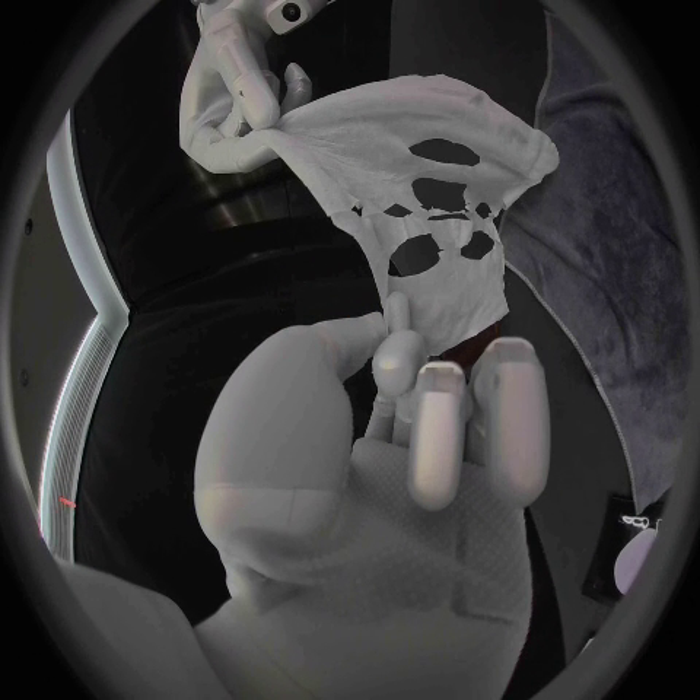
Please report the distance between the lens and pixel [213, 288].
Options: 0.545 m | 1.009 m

1.009 m

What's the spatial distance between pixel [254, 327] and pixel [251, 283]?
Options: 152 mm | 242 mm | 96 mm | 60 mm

242 mm

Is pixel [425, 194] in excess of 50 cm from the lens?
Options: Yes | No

No

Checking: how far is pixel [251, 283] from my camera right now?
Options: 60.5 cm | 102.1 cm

102.1 cm

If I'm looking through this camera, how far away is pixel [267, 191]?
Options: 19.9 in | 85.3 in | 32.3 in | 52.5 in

32.3 in

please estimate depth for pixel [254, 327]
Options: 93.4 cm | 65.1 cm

93.4 cm

